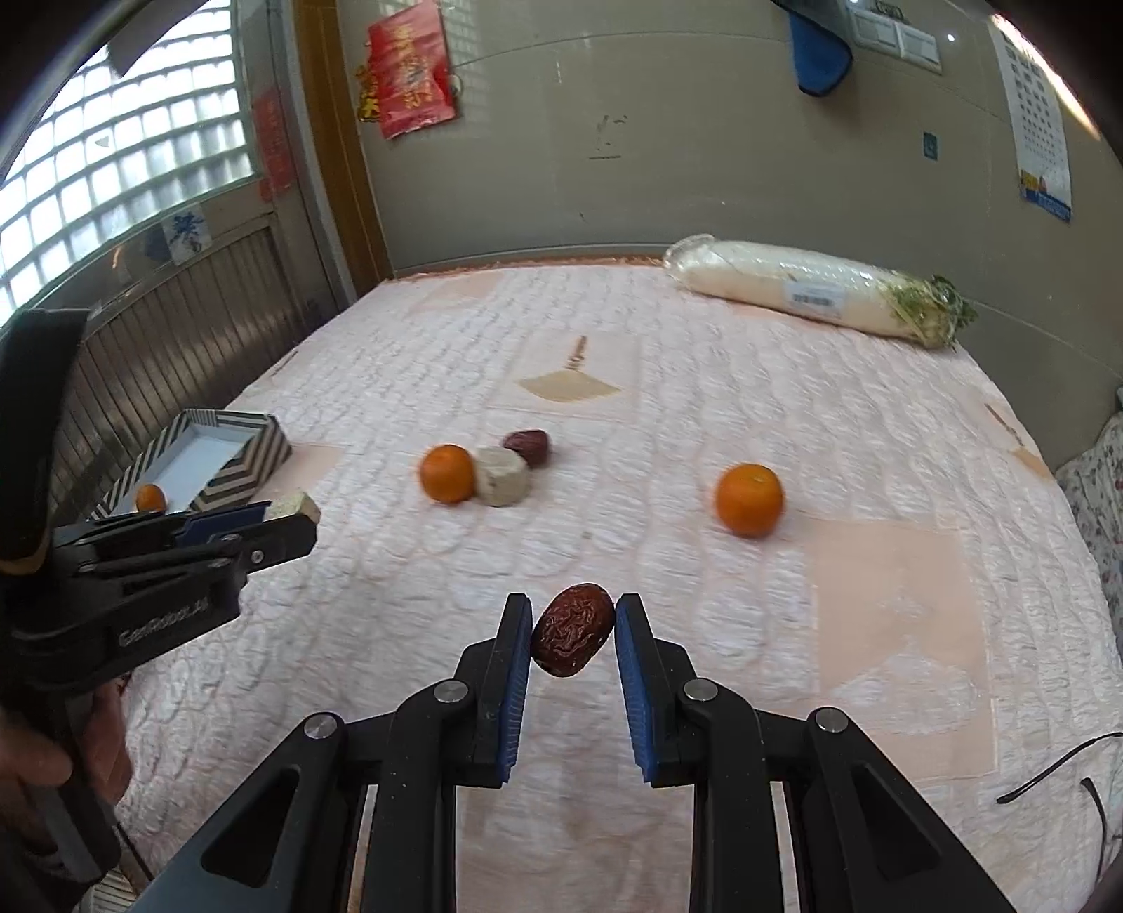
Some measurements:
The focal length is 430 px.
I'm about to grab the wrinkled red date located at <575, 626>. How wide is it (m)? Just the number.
0.018
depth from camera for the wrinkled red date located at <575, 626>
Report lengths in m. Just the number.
0.114
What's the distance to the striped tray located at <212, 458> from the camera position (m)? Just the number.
0.317
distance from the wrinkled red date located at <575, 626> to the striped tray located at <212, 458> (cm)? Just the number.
40.7
